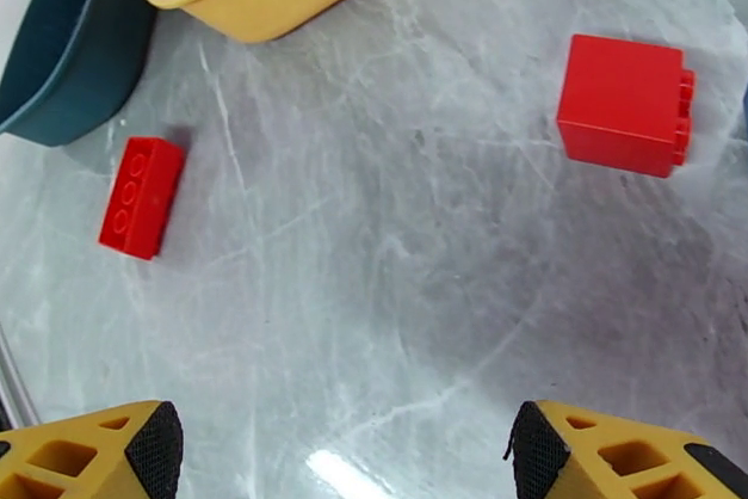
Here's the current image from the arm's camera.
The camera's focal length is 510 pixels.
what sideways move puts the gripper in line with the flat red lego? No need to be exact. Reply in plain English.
The side offset from the fingertips to the flat red lego works out to 4 inches to the left.
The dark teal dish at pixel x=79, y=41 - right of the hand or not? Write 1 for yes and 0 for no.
0
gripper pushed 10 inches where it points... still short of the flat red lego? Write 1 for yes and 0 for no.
0
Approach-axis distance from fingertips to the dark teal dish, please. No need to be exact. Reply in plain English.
The approach depth from the fingertips to the dark teal dish is about 9 inches.
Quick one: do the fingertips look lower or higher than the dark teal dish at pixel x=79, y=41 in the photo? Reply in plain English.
The fingertips are lower in the photo.
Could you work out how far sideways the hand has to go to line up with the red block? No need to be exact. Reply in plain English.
The off-center distance of the red block from the gripper centerline is 3 inches to the right.
